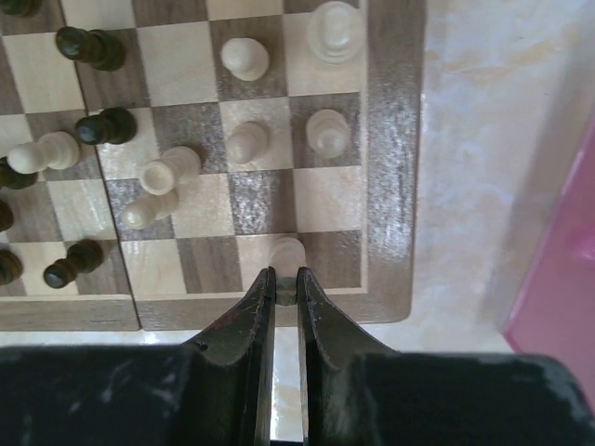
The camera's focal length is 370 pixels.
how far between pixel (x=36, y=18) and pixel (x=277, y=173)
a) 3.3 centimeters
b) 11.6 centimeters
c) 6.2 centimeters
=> b
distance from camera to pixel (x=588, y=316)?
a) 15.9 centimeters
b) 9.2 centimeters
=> a
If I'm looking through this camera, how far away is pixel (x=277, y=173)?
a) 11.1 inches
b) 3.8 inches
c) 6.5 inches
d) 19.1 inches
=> c
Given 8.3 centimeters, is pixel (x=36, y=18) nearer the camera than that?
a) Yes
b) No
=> b
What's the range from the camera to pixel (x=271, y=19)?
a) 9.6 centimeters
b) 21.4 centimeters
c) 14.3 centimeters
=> c
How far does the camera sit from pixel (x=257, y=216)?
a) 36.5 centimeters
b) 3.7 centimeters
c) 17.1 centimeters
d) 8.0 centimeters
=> c
